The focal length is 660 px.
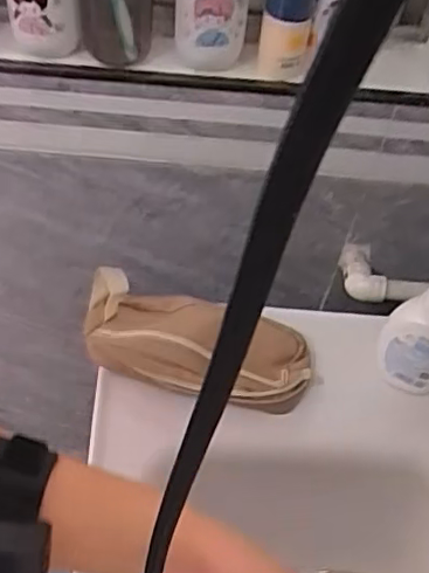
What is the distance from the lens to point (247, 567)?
34.5 centimetres

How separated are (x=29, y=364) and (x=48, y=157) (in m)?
0.42

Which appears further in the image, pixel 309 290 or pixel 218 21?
pixel 309 290

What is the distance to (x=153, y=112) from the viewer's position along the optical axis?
31.47 inches

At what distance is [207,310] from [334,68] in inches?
25.06

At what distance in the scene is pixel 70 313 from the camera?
1.04 meters

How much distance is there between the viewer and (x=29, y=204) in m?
0.89

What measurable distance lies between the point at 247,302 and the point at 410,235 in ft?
2.92

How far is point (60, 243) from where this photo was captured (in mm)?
940

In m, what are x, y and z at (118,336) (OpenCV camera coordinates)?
(-0.095, 0.052, 0.656)

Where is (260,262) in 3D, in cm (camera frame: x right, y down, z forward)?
(0.6, -0.3, 9.2)

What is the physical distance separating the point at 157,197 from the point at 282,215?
79.9 cm

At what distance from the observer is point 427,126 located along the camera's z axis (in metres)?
0.81

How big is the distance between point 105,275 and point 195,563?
40.1 cm

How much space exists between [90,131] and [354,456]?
0.47 metres

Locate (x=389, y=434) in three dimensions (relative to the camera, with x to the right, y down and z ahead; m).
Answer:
(0.182, 0.156, 0.680)

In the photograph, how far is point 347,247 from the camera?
3.078 ft

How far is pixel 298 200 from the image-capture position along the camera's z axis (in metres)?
0.08

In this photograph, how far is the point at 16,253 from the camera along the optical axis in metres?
0.96
